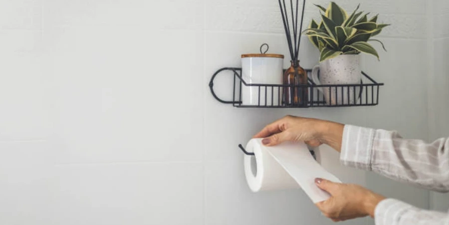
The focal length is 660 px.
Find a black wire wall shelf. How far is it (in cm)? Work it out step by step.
Position in the image: (309, 90)
Edges: (210, 90), (378, 96)
Span in the image = √((378 - 210)² + (96 - 90)²) = 168 px
True span ≈ 32.7 cm
Distance = focal length × true span / span in the image = 660 × 32.7 / 168 = 128.5 cm
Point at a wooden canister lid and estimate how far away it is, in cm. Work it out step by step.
Position in the image: (262, 56)
Edges: (241, 55), (283, 56)
Span in the image = √((283 - 241)² + (56 - 55)²) = 42 px
True span ≈ 8.0 cm
Distance = focal length × true span / span in the image = 660 × 8.0 / 42 = 125.7 cm
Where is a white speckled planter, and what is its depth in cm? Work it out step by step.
Position in the image: (339, 77)
Edges: (334, 104), (343, 54)
Span in the image = √((343 - 334)² + (104 - 54)²) = 51 px
True span ≈ 9.9 cm
Distance = focal length × true span / span in the image = 660 × 9.9 / 51 = 128.1 cm
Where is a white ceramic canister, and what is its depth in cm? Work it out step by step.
Position in the image: (262, 76)
Edges: (261, 105), (263, 54)
Span in the image = √((263 - 261)² + (105 - 54)²) = 51 px
True span ≈ 9.8 cm
Distance = focal length × true span / span in the image = 660 × 9.8 / 51 = 126.8 cm
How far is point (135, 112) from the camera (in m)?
1.275
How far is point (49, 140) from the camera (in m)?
1.238
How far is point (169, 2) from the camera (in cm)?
129.1
